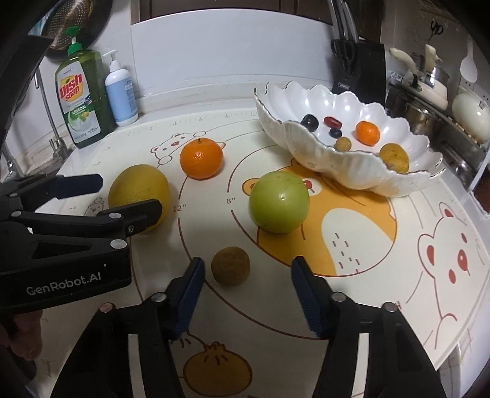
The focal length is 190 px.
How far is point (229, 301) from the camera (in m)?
0.12
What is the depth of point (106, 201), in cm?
17.7
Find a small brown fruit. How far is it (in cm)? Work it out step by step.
Position in the image: (231, 265)
Edges: (226, 247), (235, 286)
Apparent size = sqrt((235 - 226)^2 + (286 - 247)^2) = 40 px
Real size ≈ 2.6 cm
Distance = focal length * real size / apparent size = 190 * 2.6 / 40 = 12.3 cm
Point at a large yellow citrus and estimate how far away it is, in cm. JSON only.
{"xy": [139, 196], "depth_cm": 11.9}
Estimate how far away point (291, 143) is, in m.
0.16
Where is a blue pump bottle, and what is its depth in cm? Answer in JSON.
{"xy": [121, 91], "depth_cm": 26.7}
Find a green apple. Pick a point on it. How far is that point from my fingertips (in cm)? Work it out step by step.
Where the fingertips would meet: pixel (249, 262), depth ≈ 12.9 cm
Green apple: pixel (279, 201), depth ≈ 13.2 cm
Forward = object depth - fingertip depth = 13.2 - 12.9 = 0.3 cm
Right of the fingertips ≈ 2.1 cm
Down from the fingertips ≈ -4.3 cm
Distance = sqrt(forward^2 + right^2 + down^2) = sqrt(0.3^2 + 2.1^2 + (-4.3)^2) = 4.8 cm
